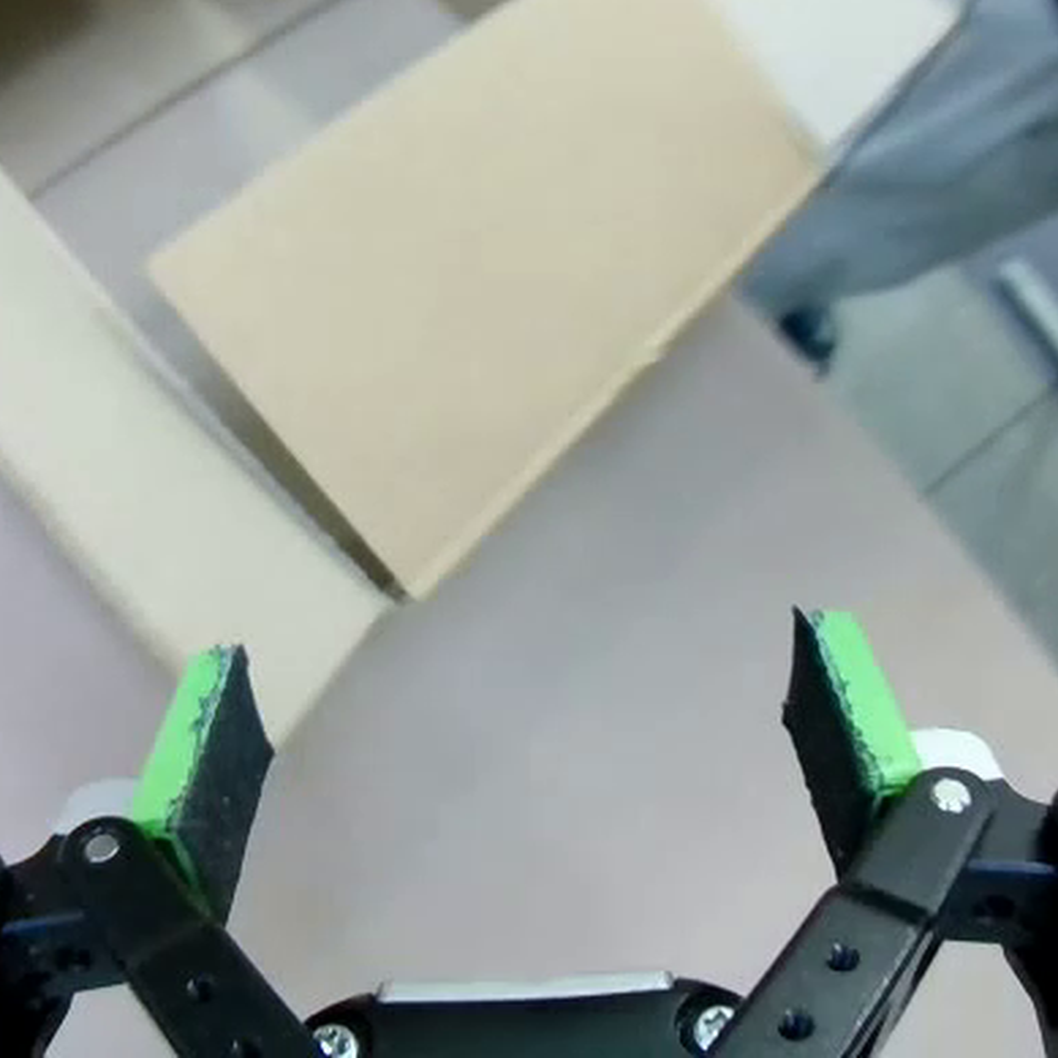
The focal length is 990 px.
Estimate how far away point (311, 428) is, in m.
0.272
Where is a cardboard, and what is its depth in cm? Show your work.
Position in the image: (447, 281)
Endpoints: (392, 87), (625, 385)
Apparent span = sqrt((625 - 392)^2 + (385 - 87)^2) = 378 px
Actual span: about 12.1 cm
Depth = focal length * actual span / apparent span = 990 * 12.1 / 378 = 31.7 cm
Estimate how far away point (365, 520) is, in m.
0.278
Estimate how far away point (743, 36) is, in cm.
37.4
